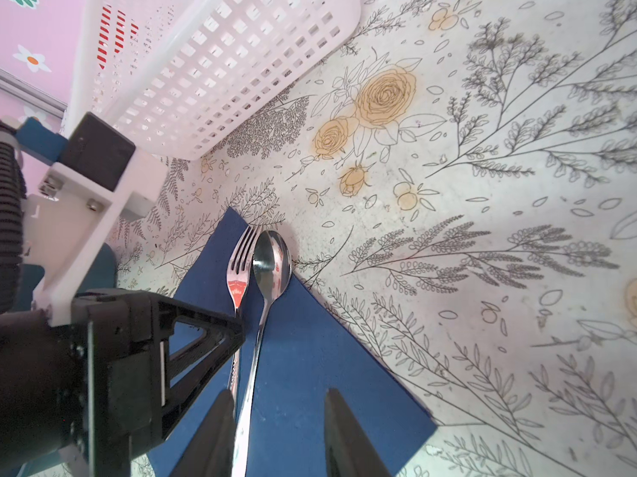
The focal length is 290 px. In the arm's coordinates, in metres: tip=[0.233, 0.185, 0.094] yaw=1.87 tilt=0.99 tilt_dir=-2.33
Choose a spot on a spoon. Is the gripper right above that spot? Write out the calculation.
Spoon: pixel (271, 258)
Going straight down, the gripper lands at: (365, 384)
Offset right in the picture: about -0.054 m
Offset up in the picture: about 0.073 m
Picture right, in the arm's axes = (cos(yaw), sin(yaw)) = (cos(1.87), sin(1.87)) = (-0.295, 0.956)
Picture up, in the arm's axes = (-sin(yaw), cos(yaw)) = (-0.956, -0.295)
Move = offset right * picture right + offset up * picture up = -0.054 * (-0.295, 0.956) + 0.073 * (-0.956, -0.295) = (-0.054, -0.073) m
Goal = tip + move = (0.233, 0.185) + (-0.054, -0.073) = (0.179, 0.112) m
Distance to move = sqrt((-0.054)^2 + (-0.073)^2) = 0.091 m
Lined up (within 0.02 m)? 0.091 >= 0.02, so no
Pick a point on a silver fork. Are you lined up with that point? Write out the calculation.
Silver fork: pixel (239, 267)
Going straight down, the gripper lands at: (365, 384)
Offset right in the picture: about -0.084 m
Offset up in the picture: about 0.072 m
Picture right, in the arm's axes = (cos(yaw), sin(yaw)) = (cos(1.87), sin(1.87)) = (-0.295, 0.956)
Picture up, in the arm's axes = (-sin(yaw), cos(yaw)) = (-0.956, -0.295)
Move = offset right * picture right + offset up * picture up = -0.084 * (-0.295, 0.956) + 0.072 * (-0.956, -0.295) = (-0.044, -0.102) m
Goal = tip + move = (0.233, 0.185) + (-0.044, -0.102) = (0.189, 0.083) m
Distance to move = sqrt((-0.044)^2 + (-0.102)^2) = 0.111 m
Lined up (within 0.02 m)? 0.111 >= 0.02, so no
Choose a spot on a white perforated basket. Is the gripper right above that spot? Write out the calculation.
White perforated basket: pixel (174, 77)
Going straight down, the gripper lands at: (365, 384)
Offset right in the picture: about -0.073 m
Offset up in the picture: about 0.172 m
Picture right, in the arm's axes = (cos(yaw), sin(yaw)) = (cos(1.87), sin(1.87)) = (-0.295, 0.956)
Picture up, in the arm's axes = (-sin(yaw), cos(yaw)) = (-0.956, -0.295)
Move = offset right * picture right + offset up * picture up = -0.073 * (-0.295, 0.956) + 0.172 * (-0.956, -0.295) = (-0.143, -0.121) m
Goal = tip + move = (0.233, 0.185) + (-0.143, -0.121) = (0.090, 0.064) m
Distance to move = sqrt((-0.143)^2 + (-0.121)^2) = 0.187 m
Lined up (within 0.02 m)? 0.187 >= 0.02, so no
